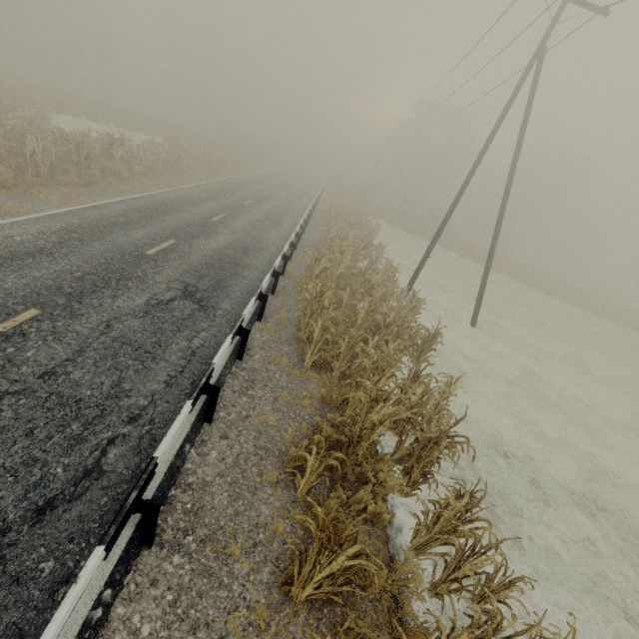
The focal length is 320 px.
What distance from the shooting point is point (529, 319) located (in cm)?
2366

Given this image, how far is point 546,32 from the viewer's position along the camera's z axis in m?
11.4

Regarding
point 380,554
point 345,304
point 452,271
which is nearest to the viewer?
point 380,554

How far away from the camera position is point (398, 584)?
4.48 metres

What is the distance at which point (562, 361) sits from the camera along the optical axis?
17.7 meters

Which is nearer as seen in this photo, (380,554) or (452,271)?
(380,554)

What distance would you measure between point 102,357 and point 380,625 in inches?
237

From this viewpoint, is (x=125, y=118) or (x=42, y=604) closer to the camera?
(x=42, y=604)

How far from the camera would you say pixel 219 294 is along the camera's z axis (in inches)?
371

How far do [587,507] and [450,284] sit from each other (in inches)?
764

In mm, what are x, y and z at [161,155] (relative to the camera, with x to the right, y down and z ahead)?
(-10448, -10844, 21094)

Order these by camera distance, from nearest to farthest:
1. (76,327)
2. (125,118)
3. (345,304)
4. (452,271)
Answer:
(76,327), (345,304), (452,271), (125,118)

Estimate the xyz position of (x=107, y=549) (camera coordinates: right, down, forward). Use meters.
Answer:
(-2.05, 2.22, 3.09)

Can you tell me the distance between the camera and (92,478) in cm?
416

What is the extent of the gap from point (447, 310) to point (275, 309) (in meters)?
12.7

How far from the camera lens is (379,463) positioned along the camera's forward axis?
586 centimetres

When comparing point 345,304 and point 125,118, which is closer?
point 345,304

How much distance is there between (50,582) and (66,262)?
24.0 feet

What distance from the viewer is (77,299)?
6984 millimetres
